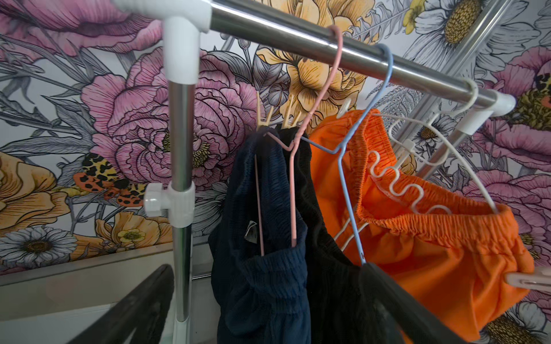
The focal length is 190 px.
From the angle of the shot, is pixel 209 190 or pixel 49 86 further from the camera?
pixel 209 190

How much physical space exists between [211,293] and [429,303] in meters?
0.45

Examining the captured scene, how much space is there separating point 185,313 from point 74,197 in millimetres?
310

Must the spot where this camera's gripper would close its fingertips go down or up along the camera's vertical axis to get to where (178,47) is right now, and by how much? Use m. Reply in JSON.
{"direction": "up", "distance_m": 0.121}

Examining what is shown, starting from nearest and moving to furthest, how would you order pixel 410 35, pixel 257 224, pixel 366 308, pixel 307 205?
pixel 366 308
pixel 307 205
pixel 257 224
pixel 410 35

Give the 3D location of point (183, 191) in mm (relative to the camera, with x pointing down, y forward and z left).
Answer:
(23, 194, 86)

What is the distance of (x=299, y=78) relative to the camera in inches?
16.75

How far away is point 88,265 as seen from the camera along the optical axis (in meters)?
0.47

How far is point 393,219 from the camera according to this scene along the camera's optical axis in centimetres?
27.6

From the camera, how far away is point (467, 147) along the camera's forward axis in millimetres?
564

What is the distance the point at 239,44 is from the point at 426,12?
1.474ft

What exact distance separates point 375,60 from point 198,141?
0.35m

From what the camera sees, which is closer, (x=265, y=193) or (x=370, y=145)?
(x=265, y=193)

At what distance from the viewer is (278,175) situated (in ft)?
0.90

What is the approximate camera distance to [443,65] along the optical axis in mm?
571

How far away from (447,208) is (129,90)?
493 millimetres

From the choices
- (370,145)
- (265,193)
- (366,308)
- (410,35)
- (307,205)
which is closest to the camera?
(366,308)

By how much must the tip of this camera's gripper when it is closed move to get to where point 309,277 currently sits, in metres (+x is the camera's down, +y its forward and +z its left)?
(0.054, 0.098, -0.039)

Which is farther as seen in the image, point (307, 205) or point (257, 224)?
point (257, 224)

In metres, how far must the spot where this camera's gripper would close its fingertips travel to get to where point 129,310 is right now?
0.06

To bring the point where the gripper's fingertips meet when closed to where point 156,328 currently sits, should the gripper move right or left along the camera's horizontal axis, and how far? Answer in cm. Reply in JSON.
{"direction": "left", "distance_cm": 4.8}

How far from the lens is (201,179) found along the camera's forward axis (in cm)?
48.2

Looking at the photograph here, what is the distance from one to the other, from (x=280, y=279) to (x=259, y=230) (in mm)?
136

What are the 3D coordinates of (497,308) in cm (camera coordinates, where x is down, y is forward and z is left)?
(14.7, 21.4, -25.3)

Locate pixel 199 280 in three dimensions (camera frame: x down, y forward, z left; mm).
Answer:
(282, 509, 184)

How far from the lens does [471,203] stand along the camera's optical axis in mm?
232

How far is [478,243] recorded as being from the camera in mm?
219
